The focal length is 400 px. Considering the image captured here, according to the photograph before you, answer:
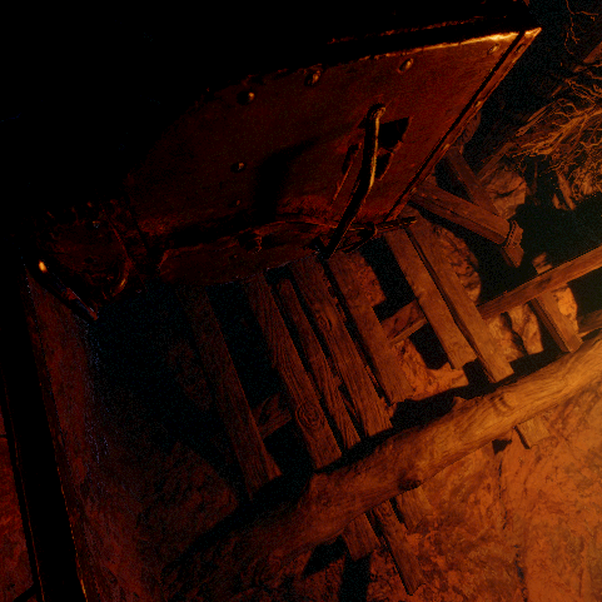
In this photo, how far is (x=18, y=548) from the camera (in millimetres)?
1594

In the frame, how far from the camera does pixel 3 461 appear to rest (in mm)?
1072

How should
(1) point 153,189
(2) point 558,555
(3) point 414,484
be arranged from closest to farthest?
(1) point 153,189, (3) point 414,484, (2) point 558,555

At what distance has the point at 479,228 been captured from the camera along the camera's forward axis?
12.5ft

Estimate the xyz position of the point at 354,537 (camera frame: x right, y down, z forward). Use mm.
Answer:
(399, 1742, 3079)

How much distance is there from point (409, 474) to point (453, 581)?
1.31 metres

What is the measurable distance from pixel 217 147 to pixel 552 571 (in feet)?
15.5

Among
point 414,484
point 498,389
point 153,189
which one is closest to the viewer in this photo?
point 153,189

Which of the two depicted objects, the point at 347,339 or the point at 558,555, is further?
the point at 558,555

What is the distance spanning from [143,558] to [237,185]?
8.52ft

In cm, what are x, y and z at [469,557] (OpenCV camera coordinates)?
(147, 221, 361)

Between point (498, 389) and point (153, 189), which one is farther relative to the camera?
point (498, 389)

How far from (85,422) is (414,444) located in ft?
7.60

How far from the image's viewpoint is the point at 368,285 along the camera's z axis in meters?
4.09

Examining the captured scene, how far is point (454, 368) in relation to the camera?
363 centimetres

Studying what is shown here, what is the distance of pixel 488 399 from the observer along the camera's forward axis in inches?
130

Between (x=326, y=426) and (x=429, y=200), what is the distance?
2.27m

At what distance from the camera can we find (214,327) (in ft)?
11.1

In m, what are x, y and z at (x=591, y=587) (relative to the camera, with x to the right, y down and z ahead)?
(2.62, 2.57, 3.76)

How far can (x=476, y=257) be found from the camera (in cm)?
434

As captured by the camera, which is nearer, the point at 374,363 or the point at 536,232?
the point at 374,363

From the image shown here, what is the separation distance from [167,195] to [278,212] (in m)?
0.37

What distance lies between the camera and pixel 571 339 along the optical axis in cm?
369
